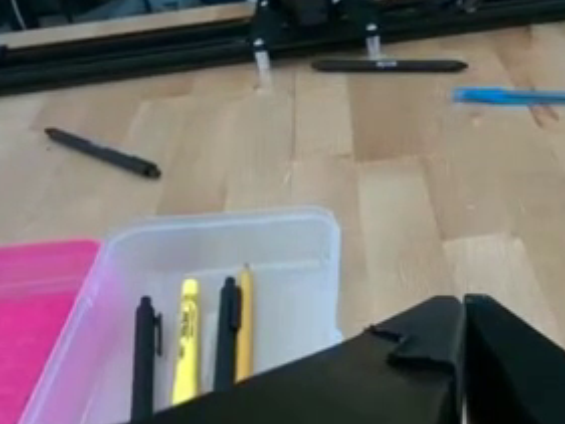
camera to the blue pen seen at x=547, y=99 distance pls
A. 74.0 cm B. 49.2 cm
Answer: B
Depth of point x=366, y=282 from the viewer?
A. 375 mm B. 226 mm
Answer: A
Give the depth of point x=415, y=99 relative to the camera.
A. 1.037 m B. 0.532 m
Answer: B
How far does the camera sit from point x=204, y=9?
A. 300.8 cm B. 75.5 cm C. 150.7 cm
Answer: B
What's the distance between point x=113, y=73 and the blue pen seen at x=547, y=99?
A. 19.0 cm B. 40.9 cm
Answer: B
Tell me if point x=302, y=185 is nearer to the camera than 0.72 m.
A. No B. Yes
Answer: B
